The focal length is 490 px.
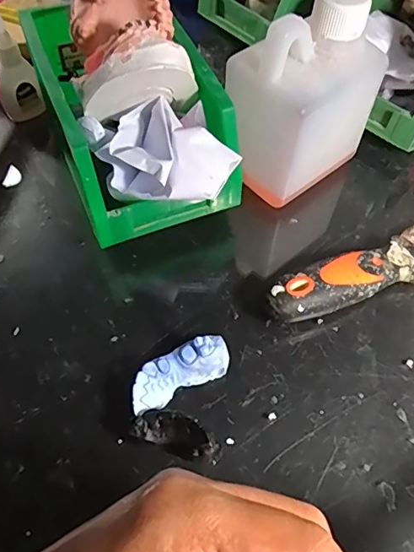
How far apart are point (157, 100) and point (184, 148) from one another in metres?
0.042

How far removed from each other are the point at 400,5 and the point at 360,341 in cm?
29.9

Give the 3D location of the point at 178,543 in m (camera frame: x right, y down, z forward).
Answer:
(-0.008, 0.078, 0.145)

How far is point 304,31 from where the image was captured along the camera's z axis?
0.917 ft

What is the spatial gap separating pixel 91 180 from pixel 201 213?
0.273 ft

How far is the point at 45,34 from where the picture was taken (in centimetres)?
35.7

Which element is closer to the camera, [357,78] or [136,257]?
[357,78]

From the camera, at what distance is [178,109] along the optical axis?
1.074ft

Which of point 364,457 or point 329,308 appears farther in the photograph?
point 329,308

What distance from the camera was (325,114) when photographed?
30.8 cm

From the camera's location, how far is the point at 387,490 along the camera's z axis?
26.4 centimetres

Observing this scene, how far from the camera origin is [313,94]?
287 millimetres

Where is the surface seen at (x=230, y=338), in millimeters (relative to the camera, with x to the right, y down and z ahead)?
(15, 39, 306)

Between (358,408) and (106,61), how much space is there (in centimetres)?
24.8

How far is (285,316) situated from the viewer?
29.5cm

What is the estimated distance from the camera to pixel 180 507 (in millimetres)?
150

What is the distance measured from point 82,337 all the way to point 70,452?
6.8 centimetres

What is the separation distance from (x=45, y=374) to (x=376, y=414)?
0.196 meters

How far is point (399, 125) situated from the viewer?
0.366m

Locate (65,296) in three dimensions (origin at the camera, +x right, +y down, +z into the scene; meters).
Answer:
(-0.093, 0.013, 0.322)

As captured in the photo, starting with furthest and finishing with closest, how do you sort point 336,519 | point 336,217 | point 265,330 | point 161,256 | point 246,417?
point 336,217, point 161,256, point 265,330, point 246,417, point 336,519

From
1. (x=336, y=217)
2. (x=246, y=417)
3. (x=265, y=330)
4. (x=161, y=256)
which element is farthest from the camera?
(x=336, y=217)

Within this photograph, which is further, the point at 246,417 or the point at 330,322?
the point at 330,322
